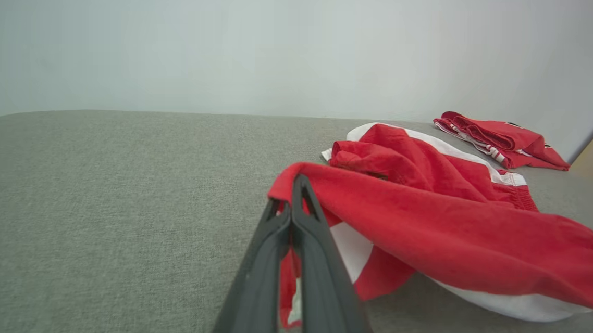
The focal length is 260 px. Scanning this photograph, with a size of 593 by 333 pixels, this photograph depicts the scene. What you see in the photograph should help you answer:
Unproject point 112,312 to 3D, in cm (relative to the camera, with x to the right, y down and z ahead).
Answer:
(-10.8, 8.6, 14.3)

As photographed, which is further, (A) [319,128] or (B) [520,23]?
(B) [520,23]

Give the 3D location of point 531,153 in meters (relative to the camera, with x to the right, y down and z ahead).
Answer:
(0.392, -0.021, 0.421)

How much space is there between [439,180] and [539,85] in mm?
833

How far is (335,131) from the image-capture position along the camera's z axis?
387mm

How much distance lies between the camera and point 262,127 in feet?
1.173

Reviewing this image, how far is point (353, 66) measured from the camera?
559 millimetres

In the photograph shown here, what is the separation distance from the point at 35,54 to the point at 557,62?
1272 mm

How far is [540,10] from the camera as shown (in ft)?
2.017

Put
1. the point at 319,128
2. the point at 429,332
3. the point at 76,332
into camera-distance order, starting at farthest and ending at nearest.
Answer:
the point at 319,128
the point at 429,332
the point at 76,332

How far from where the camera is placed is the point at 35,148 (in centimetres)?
24.2

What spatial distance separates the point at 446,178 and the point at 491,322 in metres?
0.121

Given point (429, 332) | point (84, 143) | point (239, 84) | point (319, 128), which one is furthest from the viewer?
point (239, 84)

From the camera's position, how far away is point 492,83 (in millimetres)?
704

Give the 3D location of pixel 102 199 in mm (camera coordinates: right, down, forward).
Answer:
(-161, 27, 201)

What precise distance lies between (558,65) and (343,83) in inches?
28.16

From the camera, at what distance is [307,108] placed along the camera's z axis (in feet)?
1.913

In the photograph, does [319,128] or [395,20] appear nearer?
[319,128]

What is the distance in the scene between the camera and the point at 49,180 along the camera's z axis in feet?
0.683

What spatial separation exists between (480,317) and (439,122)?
15.66 inches

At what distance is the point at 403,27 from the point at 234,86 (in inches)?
15.13

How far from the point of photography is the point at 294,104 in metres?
0.568

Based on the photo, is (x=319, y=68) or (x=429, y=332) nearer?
(x=429, y=332)
